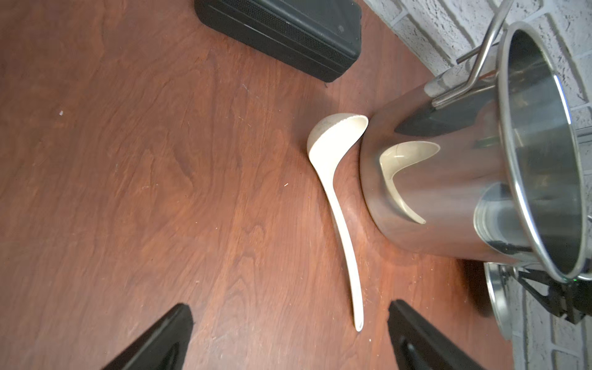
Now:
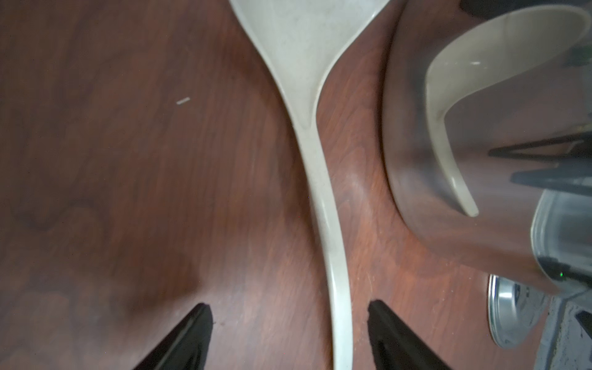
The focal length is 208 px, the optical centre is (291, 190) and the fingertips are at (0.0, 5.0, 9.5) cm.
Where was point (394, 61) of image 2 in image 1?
[363, 156]
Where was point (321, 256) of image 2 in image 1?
[341, 249]
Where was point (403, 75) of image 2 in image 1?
[367, 163]
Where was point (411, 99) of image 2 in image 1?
[372, 173]
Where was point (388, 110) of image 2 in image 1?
[363, 177]
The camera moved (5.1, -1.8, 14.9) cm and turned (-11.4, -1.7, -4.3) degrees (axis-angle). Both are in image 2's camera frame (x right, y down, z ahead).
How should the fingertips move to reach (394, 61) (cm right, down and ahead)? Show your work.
Match in image 1: (363, 156)
Lens distortion: small
Without the rotation = (363, 156) rotated by (11.4, 1.7, 4.3) degrees = (378, 117)
Parallax in y = 117 − 61 = 56 px
Pixels from centre = 117 − 190 = -73 px
Depth = (focal length × move down − pixels from centre × move ahead) / parallax = (208 × (-1.8) − (-73) × 14.9) / 56 = (-374.4 − (-1087.7)) / 56 = 713.3 / 56 = 12.7 cm
Right of the camera ≈ 6.3 cm
Down from the camera ≈ -7.4 cm
From the fingertips = (right, down, depth) − fingertips = (6.3, -7.4, 12.7) − (0.0, 5.0, 9.5) = (6.3, -12.4, 3.2) cm
Would closing now pinch that exact spot? no
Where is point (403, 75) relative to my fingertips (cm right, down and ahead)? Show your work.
Match in image 1: (367, 163)
Lens distortion: small
Without the rotation = (367, 163) rotated by (11.4, 1.7, 4.3) degrees = (381, 125)
Parallax in y = 125 − 75 = 50 px
Pixels from centre = 125 − 190 = -65 px
Depth = (focal length × move down − pixels from centre × move ahead) / parallax = (208 × (-1.8) − (-65) × 14.9) / 50 = (-374.4 − (-968.5)) / 50 = 594.1 / 50 = 11.9 cm
Right of the camera ≈ 6.4 cm
Down from the camera ≈ -6.2 cm
From the fingertips = (right, down, depth) − fingertips = (6.4, -6.2, 11.9) − (0.0, 5.0, 9.5) = (6.4, -11.2, 2.4) cm
Would closing now pinch that exact spot? no
